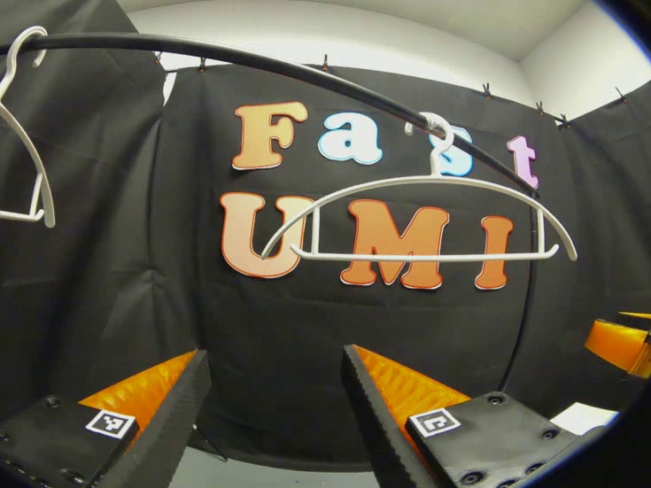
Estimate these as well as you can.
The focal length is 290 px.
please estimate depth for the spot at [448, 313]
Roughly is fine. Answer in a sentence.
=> From the lens, the spot at [448, 313] is about 0.87 meters away.
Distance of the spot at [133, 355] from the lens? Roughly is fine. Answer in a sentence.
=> The distance between the lens and the spot at [133, 355] is 0.74 meters.
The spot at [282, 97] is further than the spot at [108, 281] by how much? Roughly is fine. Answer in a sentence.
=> Behind the spot at [108, 281], at a greater camera distance, sits the spot at [282, 97], by 0.25 meters.
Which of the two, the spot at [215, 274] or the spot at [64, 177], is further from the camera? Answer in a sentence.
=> Of the spot at [215, 274] and the spot at [64, 177], the one sitting further away is the spot at [215, 274].
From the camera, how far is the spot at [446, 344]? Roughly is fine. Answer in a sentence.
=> In this image, the depth of the spot at [446, 344] is roughly 0.86 meters.
